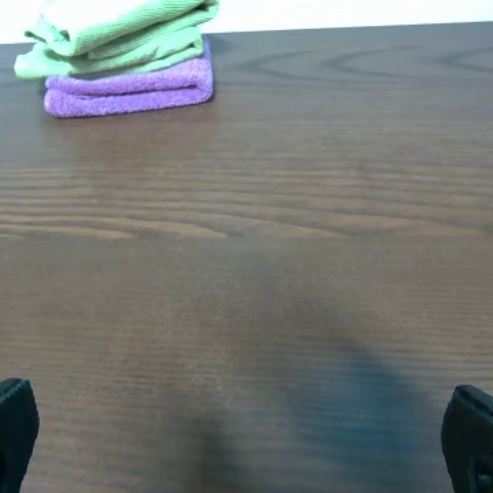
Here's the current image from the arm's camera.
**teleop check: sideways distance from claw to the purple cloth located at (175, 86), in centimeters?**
Left: 5.5 cm.

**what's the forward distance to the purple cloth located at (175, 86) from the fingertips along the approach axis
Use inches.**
Approx. 14.0 in.

